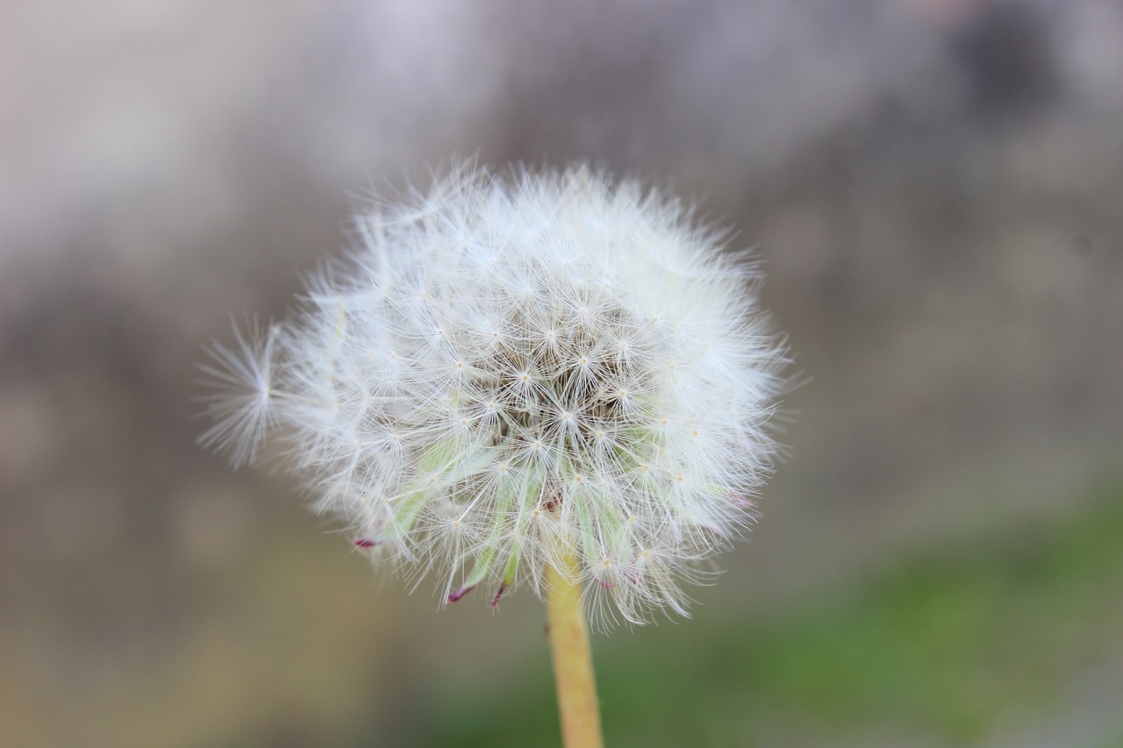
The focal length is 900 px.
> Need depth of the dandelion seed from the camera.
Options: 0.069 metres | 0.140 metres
0.069 metres
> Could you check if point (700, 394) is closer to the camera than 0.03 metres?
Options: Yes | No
No
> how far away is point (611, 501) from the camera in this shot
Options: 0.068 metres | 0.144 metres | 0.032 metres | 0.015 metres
0.068 metres
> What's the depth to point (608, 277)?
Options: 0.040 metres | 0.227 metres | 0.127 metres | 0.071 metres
0.071 metres
